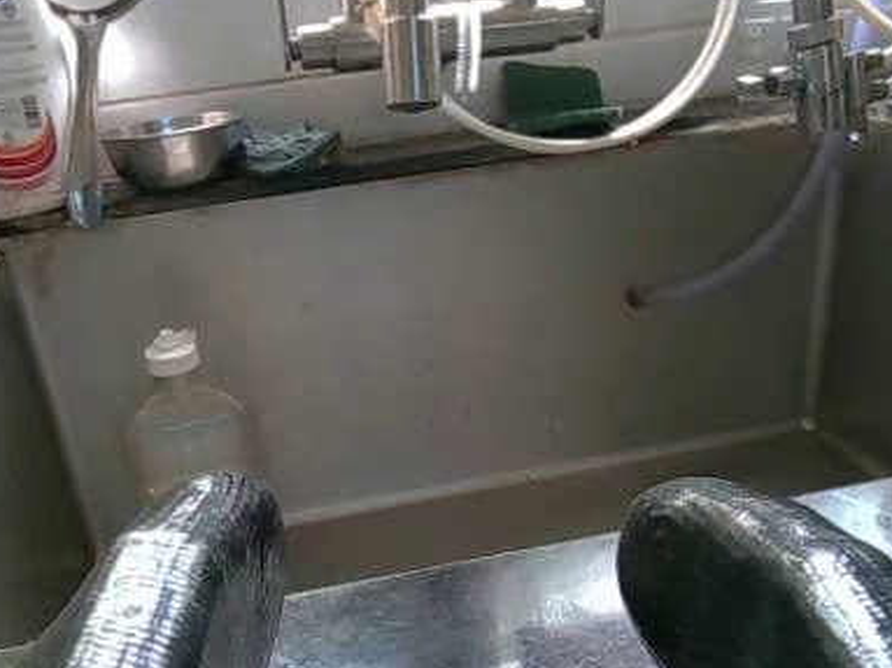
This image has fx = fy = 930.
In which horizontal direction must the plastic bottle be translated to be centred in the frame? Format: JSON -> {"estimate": "right"}
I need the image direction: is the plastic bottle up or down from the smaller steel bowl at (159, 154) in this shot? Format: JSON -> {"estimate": "down"}
